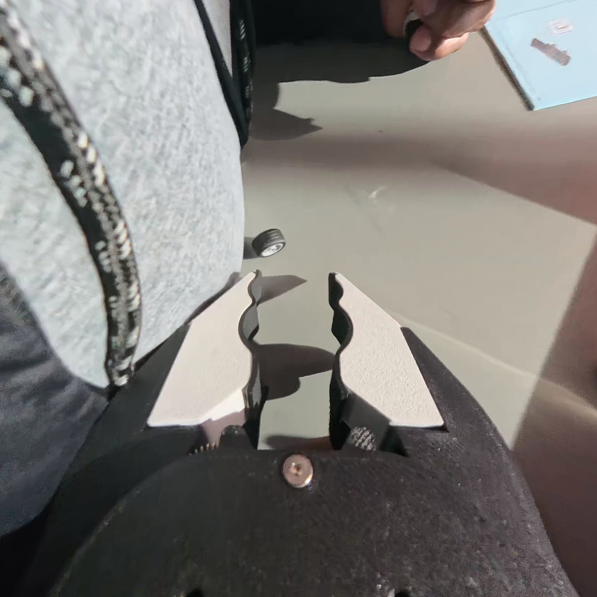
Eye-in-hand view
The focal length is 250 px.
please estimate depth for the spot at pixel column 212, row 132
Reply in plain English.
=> The distance from the camera to the spot at pixel column 212, row 132 is 10.0 centimetres.
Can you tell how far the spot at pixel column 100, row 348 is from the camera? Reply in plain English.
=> Along the camera's viewing axis, the spot at pixel column 100, row 348 is 6.9 centimetres out.
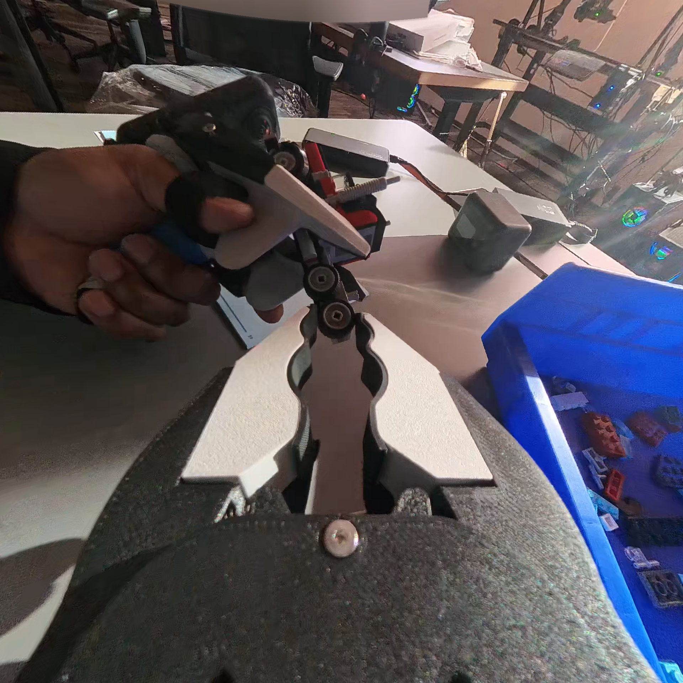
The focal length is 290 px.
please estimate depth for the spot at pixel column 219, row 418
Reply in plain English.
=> The distance from the camera to the spot at pixel column 219, row 418 is 7.7 centimetres.
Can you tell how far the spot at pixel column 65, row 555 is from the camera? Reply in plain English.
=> Along the camera's viewing axis, the spot at pixel column 65, row 555 is 13.2 centimetres out.
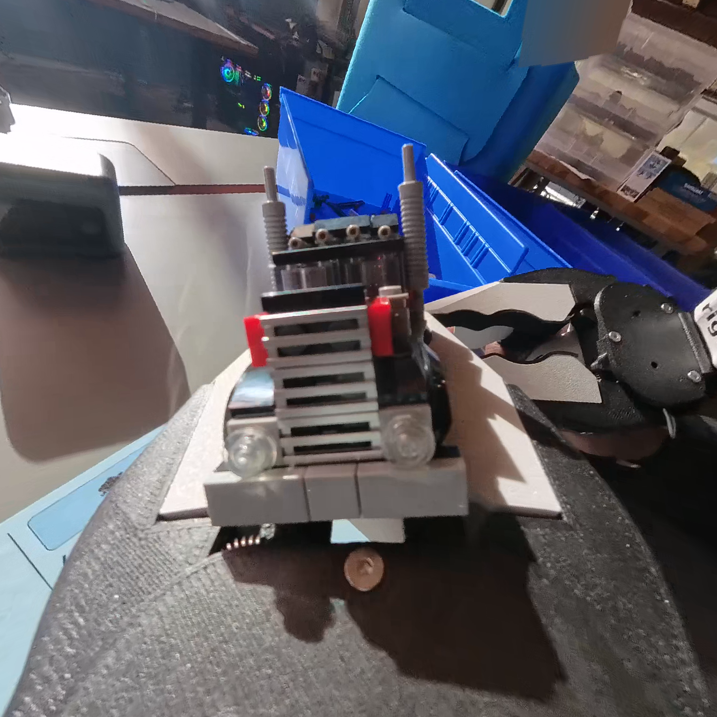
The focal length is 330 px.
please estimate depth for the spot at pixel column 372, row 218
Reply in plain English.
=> The distance from the camera to the spot at pixel column 372, row 218 is 9.0 centimetres.
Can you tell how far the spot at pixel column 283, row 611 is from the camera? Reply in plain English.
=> Along the camera's viewing axis, the spot at pixel column 283, row 611 is 4.7 centimetres out.
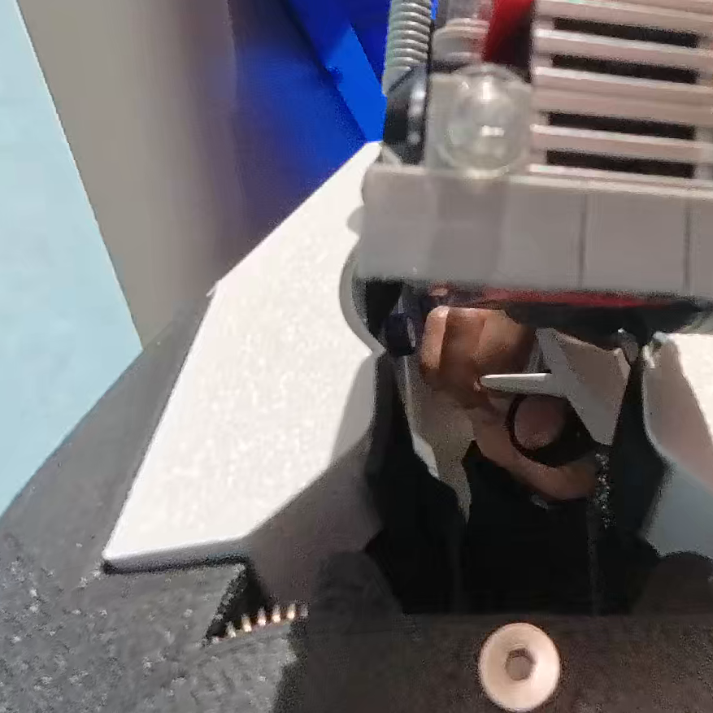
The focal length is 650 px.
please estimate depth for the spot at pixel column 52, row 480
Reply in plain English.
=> The distance from the camera to the spot at pixel column 52, row 480 is 8.2 centimetres.
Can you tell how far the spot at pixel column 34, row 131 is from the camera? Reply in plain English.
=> Along the camera's viewing axis, the spot at pixel column 34, row 131 is 12.0 centimetres out.
